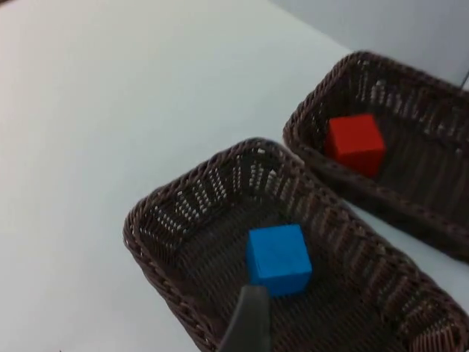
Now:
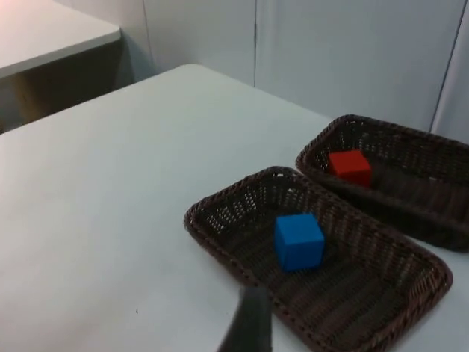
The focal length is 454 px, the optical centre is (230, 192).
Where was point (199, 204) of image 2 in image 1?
[147, 201]
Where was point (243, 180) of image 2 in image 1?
[209, 161]
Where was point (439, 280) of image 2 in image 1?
[461, 348]
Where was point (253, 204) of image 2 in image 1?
[223, 191]
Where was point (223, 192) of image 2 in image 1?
[182, 180]
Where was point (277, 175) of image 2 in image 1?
[257, 150]
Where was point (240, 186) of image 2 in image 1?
[205, 170]
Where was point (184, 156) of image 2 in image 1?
[138, 95]
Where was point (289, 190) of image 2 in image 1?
[272, 172]
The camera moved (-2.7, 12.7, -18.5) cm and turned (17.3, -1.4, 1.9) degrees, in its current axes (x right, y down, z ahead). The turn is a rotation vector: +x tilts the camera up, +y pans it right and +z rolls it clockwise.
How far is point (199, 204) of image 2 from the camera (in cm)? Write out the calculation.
In image 1: (147, 201)
Lens distortion: small
Corrected for the turn = (147, 201) rotated by (-17.3, 1.4, -1.9) degrees = (157, 346)
Disparity in y = 346 - 204 = 142 px
Pixels from centre = 346 - 192 = 154 px
Depth = (focal length × move down - pixels from centre × move ahead) / disparity = (454 × 12.7 - 154 × (-18.5)) / 142 = (5765.8 - (-2849)) / 142 = 8614.8 / 142 = 60.7 cm
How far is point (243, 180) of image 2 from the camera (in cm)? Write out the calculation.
In image 1: (209, 161)
Lens distortion: small
Corrected for the turn = (209, 161) rotated by (-17.3, 1.4, -1.9) degrees = (221, 301)
Disparity in y = 301 - 180 = 121 px
Pixels from centre = 301 - 192 = 109 px
Depth = (focal length × move down - pixels from centre × move ahead) / disparity = (454 × 12.7 - 109 × (-18.5)) / 121 = (5765.8 - (-2016.5)) / 121 = 7782.3 / 121 = 64.3 cm
